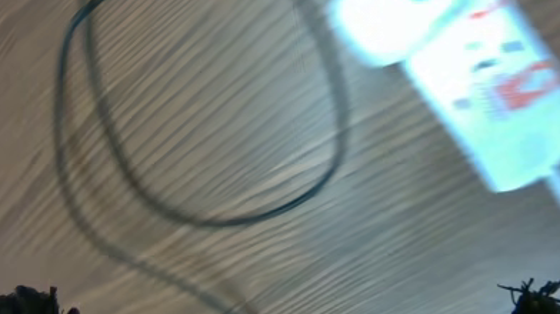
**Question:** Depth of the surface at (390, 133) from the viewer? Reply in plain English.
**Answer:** Roughly 30.6 cm.

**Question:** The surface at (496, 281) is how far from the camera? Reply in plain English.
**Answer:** The depth is 30.5 cm.

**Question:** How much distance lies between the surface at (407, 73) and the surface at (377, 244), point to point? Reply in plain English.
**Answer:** Roughly 11.9 cm.

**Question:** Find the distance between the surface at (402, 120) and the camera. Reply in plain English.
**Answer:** The surface at (402, 120) sits about 30.2 cm away.

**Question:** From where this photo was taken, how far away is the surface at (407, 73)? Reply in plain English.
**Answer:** 29.5 cm or so.

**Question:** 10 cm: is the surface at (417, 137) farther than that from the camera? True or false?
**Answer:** True

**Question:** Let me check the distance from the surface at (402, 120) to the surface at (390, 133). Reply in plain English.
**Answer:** About 1.1 cm.

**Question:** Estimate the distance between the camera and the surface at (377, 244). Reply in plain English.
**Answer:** Close to 32.3 cm.

